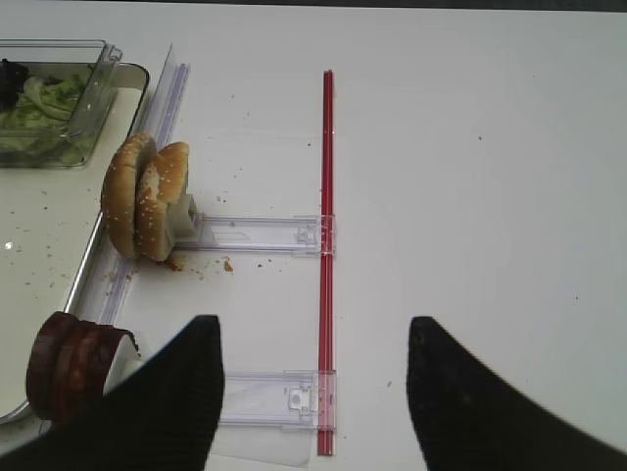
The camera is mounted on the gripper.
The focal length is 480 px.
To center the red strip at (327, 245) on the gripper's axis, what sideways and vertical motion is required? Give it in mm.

Right by 12 mm, then down by 94 mm.

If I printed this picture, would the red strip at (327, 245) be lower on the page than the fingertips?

No.

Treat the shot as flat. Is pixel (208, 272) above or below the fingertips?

Above.

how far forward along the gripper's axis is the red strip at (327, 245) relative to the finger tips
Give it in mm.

267 mm.

